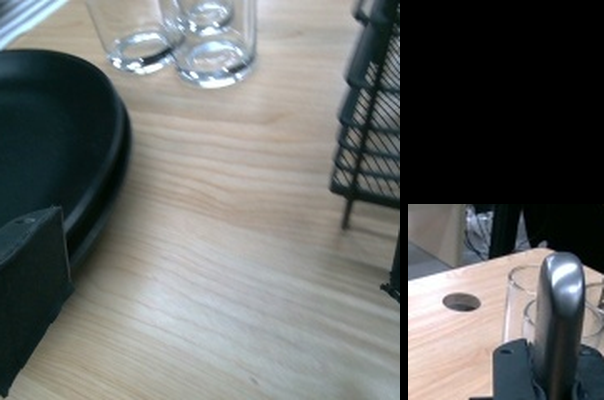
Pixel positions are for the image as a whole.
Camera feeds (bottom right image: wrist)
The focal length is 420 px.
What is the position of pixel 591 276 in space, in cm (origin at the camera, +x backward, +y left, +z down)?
(-66.3, -13.4, -3.9)

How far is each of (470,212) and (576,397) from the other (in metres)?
2.427

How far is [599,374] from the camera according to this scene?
9.3 cm

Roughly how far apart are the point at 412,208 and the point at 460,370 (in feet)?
5.251

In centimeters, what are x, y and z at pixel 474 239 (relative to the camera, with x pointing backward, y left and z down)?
(-236.6, 17.5, -33.9)

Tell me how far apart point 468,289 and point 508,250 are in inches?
47.79

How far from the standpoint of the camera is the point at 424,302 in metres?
0.533

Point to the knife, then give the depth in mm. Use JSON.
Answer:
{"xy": [558, 316], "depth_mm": 83}

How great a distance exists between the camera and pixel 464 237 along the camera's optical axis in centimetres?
216.8

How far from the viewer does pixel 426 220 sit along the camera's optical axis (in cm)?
229.2

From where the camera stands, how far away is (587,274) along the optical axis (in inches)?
26.17

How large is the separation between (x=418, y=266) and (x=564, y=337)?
213.8 cm

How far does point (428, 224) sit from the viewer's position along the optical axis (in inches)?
90.30

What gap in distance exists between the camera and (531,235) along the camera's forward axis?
1.776 meters

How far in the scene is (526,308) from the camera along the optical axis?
32.2 centimetres
